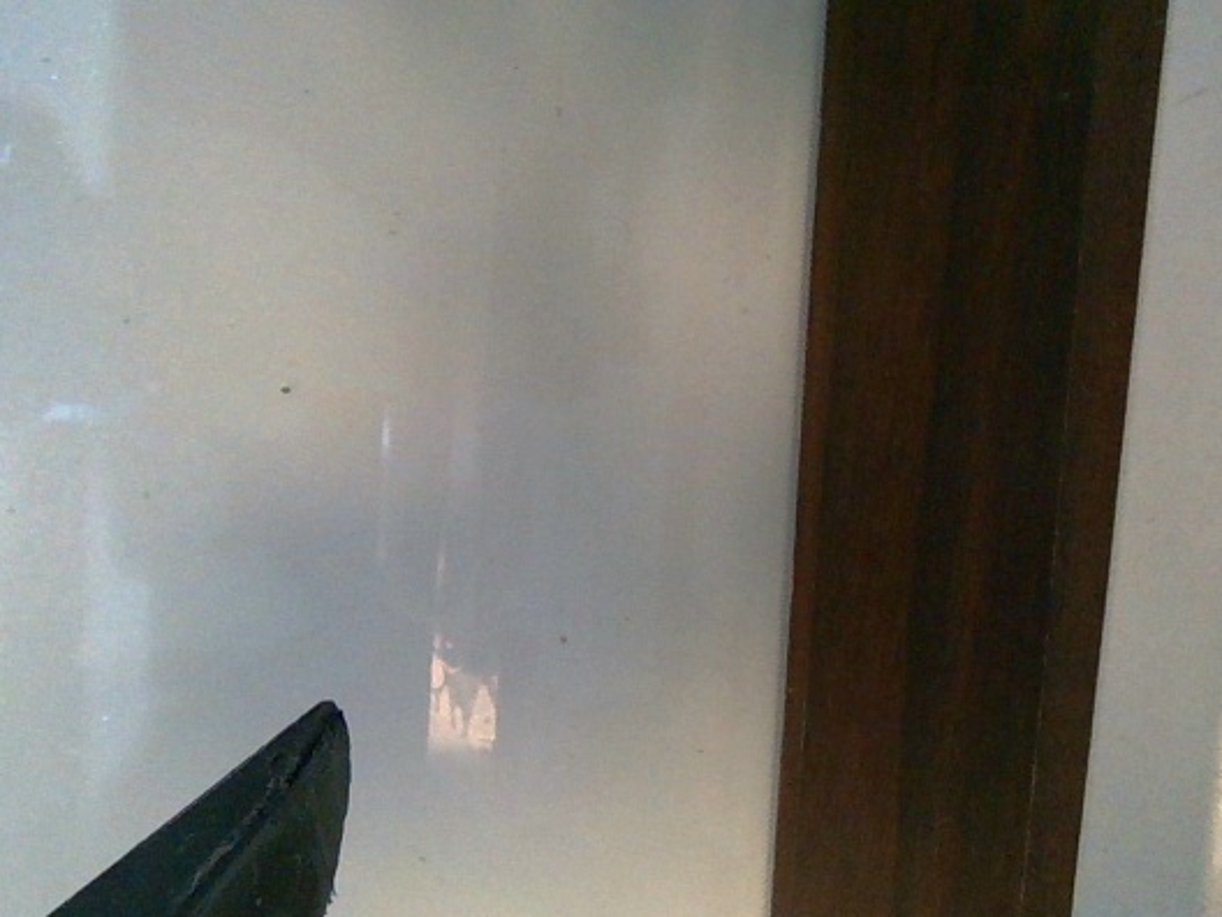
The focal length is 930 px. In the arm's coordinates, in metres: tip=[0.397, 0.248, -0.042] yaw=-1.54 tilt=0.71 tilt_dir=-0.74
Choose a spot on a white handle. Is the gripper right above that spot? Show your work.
White handle: pixel (1204, 545)
Going straight down, the gripper lands at: (405, 609)
Offset right in the image ≈ 0.019 m
Offset up in the image ≈ 0.022 m
Image right, in the arm's axes = (cos(yaw), sin(yaw)) = (cos(-1.54), sin(-1.54)) = (0.031, -1.000)
Image up, in the arm's axes = (-sin(yaw), cos(yaw)) = (1.000, 0.031)
Move = offset right × image right + offset up × image up = 0.019 × (0.031, -1.000) + 0.022 × (1.000, 0.031) = (0.023, -0.018) m
Target = tip + move = (0.397, 0.248) + (0.023, -0.018) = (0.420, 0.230) m
Length of the move = √(0.023² + (-0.018)²) = 0.029 m
Lined up (within 0.02 m)? 0.029 ≥ 0.02, so no
